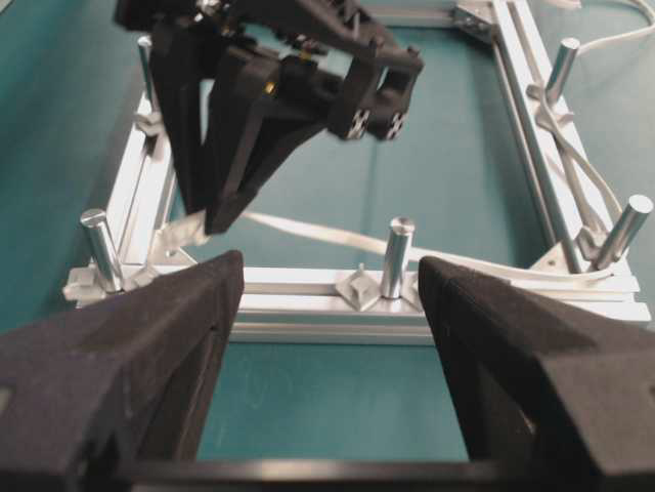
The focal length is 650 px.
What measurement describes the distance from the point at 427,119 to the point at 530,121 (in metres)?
0.078

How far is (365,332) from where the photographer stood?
0.358 m

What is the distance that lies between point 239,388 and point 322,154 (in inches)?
7.61

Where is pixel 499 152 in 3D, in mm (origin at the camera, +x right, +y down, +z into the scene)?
(135, -66, 477)

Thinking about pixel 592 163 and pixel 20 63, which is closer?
pixel 592 163

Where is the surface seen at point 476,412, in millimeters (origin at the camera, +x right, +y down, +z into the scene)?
(31, 33, 127)

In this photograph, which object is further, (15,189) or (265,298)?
(15,189)

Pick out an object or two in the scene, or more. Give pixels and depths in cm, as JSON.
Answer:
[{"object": "pin", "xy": [396, 257], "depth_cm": 32.6}]

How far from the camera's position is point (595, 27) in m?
0.597

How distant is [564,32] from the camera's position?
588 millimetres

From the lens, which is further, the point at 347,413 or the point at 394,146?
the point at 394,146

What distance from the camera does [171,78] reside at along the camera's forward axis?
27.1 cm

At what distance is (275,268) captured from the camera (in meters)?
0.398

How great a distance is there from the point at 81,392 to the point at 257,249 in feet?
1.047

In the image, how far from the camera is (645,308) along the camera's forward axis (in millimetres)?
356

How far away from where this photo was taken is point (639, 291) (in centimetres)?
39.5

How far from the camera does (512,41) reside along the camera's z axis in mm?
535

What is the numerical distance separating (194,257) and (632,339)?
0.328 metres
